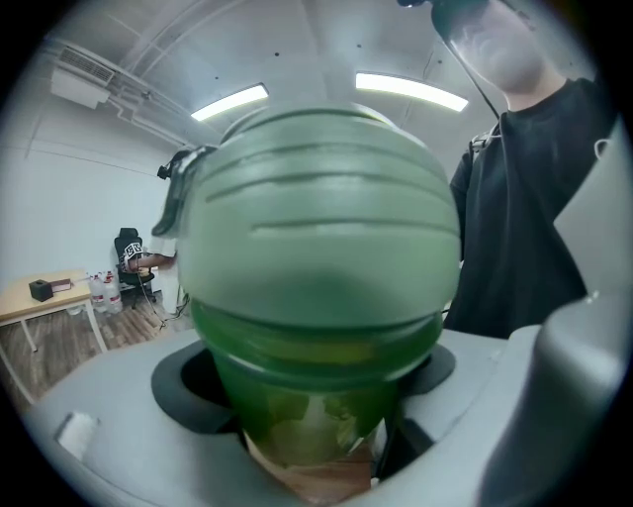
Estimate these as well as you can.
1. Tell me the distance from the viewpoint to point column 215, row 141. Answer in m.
2.72
